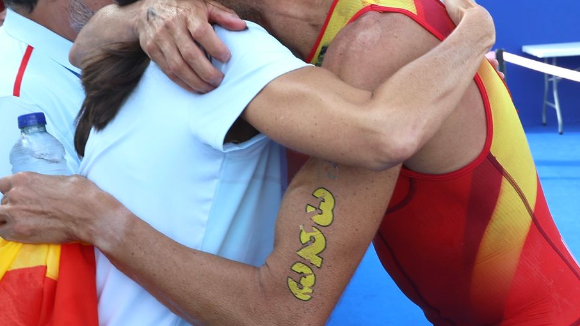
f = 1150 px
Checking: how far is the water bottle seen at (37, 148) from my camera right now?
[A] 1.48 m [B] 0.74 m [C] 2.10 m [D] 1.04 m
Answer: [A]
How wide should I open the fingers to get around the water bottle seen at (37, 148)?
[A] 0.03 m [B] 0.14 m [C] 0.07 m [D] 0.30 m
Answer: [C]
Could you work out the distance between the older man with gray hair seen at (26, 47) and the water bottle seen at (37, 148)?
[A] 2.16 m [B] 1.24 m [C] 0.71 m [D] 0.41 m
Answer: [D]
